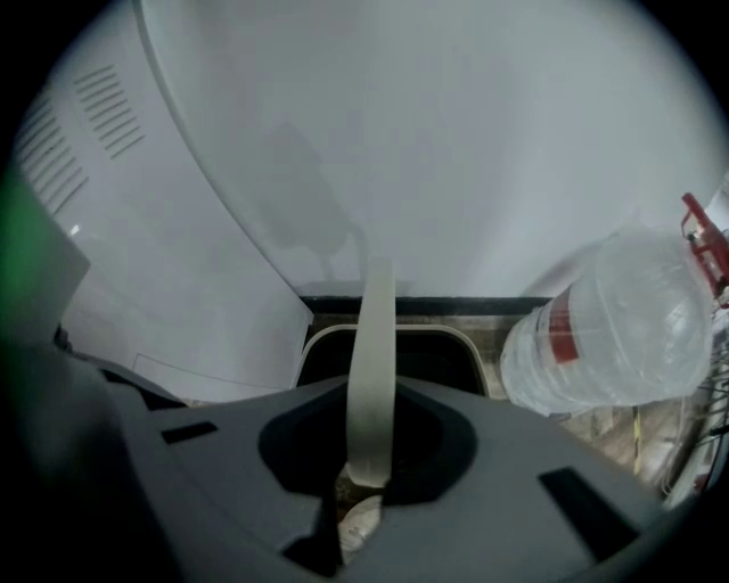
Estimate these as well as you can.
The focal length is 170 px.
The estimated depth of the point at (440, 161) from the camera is 16 cm.
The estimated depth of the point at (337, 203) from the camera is 23 cm.
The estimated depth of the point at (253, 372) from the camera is 29 cm.
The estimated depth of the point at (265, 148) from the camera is 16 cm.
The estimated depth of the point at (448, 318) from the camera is 50 cm.
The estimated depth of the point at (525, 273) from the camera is 30 cm.
